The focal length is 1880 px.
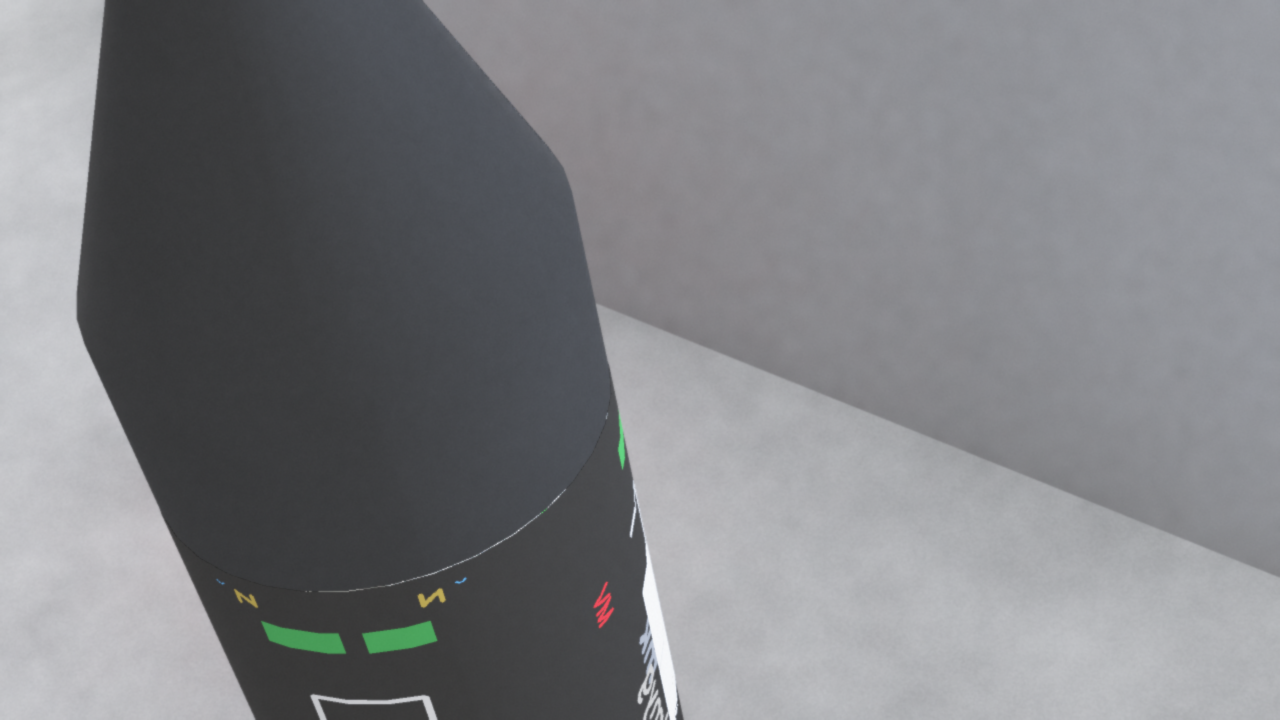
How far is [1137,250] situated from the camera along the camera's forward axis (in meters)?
0.409

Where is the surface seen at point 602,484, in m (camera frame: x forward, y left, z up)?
(0.299, 0.006, -0.020)

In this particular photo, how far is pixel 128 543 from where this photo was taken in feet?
1.670

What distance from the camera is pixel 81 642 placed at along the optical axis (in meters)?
0.484

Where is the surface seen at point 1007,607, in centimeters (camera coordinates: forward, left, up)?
(44.9, -8.8, -5.9)

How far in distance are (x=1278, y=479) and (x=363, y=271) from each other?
254 mm

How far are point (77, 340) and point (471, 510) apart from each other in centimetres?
33.9

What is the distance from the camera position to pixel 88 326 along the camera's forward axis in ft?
0.887

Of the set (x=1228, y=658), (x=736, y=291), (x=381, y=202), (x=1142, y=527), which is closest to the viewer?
(x=381, y=202)

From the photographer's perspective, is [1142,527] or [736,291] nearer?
[1142,527]

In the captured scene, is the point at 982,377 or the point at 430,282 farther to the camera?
the point at 982,377

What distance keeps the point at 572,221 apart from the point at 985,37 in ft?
0.507

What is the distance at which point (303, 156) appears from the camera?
0.244 meters

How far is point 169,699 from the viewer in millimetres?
466

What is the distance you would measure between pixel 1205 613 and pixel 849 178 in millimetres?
132

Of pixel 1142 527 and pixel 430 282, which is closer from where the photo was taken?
pixel 430 282

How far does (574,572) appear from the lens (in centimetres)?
29.8

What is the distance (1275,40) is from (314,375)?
0.202 meters

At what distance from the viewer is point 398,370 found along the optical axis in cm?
25.5

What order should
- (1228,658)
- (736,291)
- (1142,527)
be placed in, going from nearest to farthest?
1. (1228,658)
2. (1142,527)
3. (736,291)

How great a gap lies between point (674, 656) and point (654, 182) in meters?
0.129

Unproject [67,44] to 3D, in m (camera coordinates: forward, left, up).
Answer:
(0.715, 0.218, 0.120)

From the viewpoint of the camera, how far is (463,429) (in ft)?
0.871
